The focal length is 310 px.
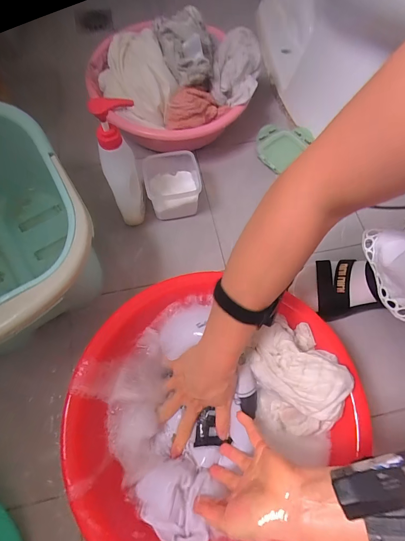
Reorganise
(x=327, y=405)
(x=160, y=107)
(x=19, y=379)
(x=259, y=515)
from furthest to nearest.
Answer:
(x=160, y=107) > (x=19, y=379) > (x=327, y=405) > (x=259, y=515)

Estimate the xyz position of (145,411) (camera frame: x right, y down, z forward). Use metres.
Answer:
(-0.082, 0.202, 0.443)

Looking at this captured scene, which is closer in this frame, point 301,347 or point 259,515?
point 259,515

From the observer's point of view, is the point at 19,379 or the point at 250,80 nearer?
the point at 19,379

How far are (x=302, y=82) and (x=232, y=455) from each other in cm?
87.4

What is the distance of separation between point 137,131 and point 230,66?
216mm

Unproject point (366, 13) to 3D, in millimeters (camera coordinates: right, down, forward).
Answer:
(250, -392, 469)

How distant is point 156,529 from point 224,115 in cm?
66.5

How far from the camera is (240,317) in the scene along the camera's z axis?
33.6 cm

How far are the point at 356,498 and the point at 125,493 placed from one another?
1.005 feet

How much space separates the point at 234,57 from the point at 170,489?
2.344 ft

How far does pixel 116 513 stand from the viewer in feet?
1.228

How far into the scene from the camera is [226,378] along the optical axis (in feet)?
1.307

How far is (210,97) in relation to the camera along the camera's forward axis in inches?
22.95

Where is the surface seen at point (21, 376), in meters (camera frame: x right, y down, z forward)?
(-0.300, 0.176, 0.512)

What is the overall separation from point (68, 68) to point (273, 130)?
484mm

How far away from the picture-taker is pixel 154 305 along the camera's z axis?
1.490ft

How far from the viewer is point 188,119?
56.3cm

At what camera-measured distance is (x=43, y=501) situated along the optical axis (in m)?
0.444

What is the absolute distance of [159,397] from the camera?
0.457m

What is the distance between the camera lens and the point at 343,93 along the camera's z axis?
2.311 ft

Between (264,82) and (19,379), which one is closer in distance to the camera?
(19,379)

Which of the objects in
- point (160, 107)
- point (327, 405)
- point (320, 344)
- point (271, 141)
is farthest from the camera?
point (271, 141)
